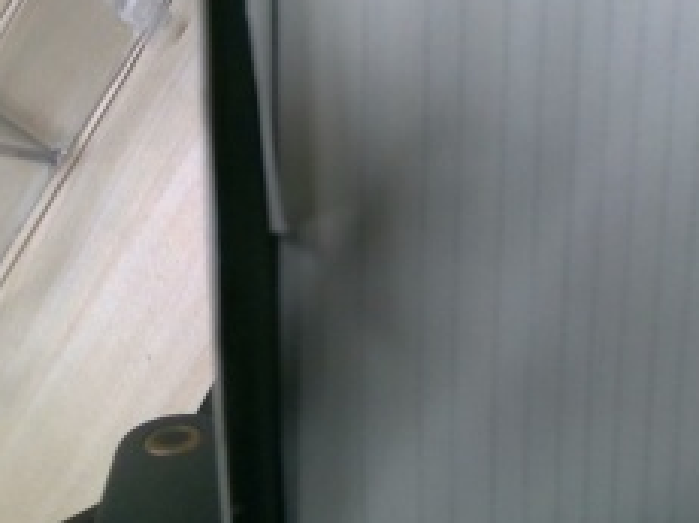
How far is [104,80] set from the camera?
0.246 meters

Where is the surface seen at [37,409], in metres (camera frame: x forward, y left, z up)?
(0.260, 0.120, -0.058)

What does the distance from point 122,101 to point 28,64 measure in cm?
3.6

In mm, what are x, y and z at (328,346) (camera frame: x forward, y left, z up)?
(57, 2, -7)

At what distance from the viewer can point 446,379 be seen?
56 mm

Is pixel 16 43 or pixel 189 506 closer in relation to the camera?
pixel 189 506

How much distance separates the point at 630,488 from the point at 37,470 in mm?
260

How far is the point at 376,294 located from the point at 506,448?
1.8 centimetres

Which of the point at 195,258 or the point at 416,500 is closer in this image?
the point at 416,500

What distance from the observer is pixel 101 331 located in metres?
0.256

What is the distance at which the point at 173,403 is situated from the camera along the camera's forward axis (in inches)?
10.15

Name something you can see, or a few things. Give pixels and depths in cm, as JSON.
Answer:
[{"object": "page block", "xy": [537, 288], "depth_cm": 5.5}]

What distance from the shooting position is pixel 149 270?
0.253 metres

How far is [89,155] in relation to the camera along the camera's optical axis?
9.84 inches

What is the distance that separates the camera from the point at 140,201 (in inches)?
9.86

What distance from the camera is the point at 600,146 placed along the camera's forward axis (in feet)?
0.174
